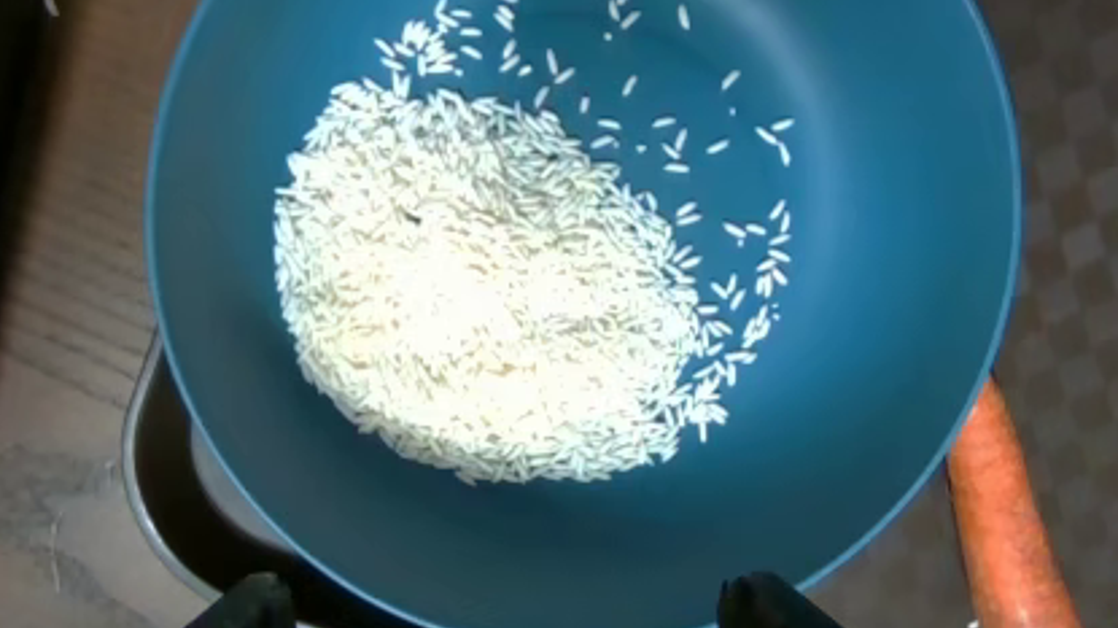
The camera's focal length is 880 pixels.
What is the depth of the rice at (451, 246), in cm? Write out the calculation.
Physical size ≈ 13.8 cm
Endpoints: (295, 154), (724, 408)
Size in the image = √((724 - 295)² + (408 - 154)²) = 499 px
Distance from the camera = focal length × physical size / size in the image = 880 × 13.8 / 499 = 24.3 cm
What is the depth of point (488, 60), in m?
0.232
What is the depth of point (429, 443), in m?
0.242
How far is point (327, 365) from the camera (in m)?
0.235
